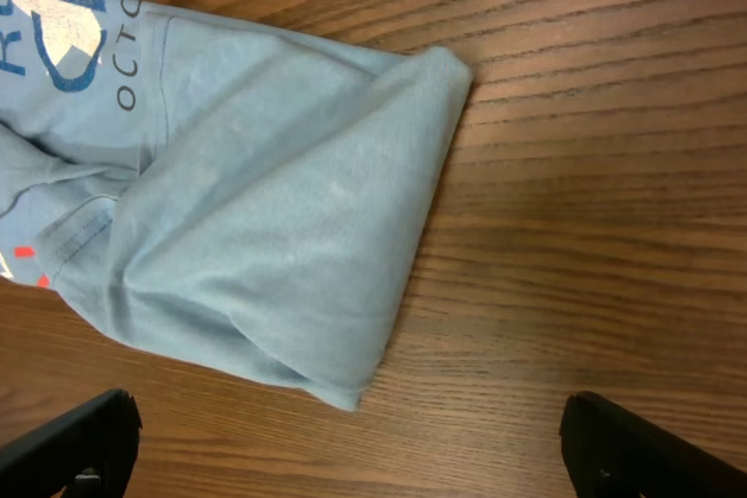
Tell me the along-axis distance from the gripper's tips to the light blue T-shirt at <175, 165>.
~6.7 inches.

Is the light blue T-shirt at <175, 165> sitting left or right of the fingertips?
Left.

